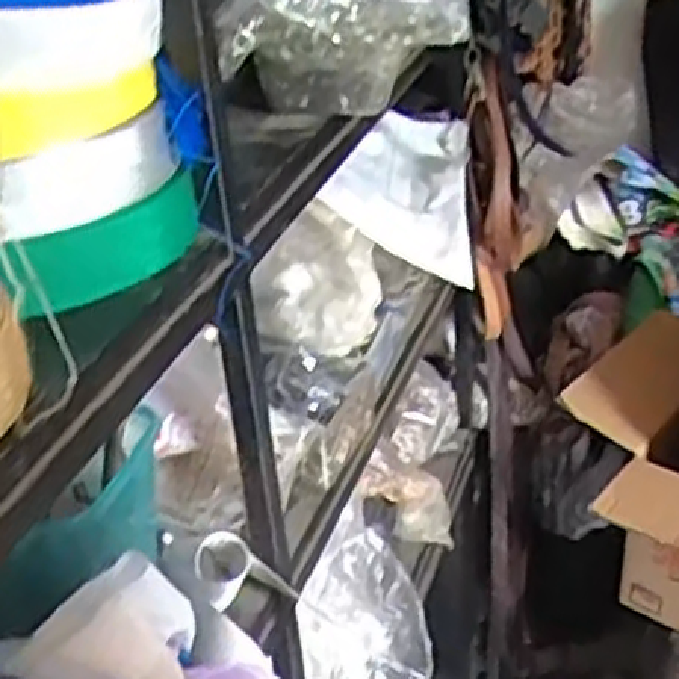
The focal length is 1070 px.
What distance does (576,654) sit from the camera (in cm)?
181.5

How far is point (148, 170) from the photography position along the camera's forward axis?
0.564 meters

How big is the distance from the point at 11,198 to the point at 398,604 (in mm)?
545

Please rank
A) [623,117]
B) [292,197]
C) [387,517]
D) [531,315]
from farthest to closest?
[531,315] → [623,117] → [387,517] → [292,197]

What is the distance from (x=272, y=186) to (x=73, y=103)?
16.5 centimetres

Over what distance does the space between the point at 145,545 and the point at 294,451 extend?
0.423 ft

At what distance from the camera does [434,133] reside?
41.74 inches

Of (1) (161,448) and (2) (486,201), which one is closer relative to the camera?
(1) (161,448)

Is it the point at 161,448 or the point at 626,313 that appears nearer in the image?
the point at 161,448

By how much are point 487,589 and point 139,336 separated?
1.008m

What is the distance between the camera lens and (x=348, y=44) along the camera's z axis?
2.307 ft

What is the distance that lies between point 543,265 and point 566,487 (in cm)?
35.8

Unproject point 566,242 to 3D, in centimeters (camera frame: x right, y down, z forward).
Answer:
(33.3, -14.2, 160.3)

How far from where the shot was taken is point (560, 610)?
1.767m

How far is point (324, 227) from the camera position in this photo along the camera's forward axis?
33.05 inches

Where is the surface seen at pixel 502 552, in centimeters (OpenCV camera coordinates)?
(21.4, 27.9, 140.1)

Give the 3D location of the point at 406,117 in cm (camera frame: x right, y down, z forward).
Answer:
(6.4, -21.4, 105.1)

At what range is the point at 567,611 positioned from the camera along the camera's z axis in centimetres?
176.3

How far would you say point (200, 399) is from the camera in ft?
2.327

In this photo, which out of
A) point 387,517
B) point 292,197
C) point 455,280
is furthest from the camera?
point 387,517

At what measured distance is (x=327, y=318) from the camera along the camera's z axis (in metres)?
0.822

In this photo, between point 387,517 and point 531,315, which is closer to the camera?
point 387,517

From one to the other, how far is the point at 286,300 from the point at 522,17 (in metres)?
0.369
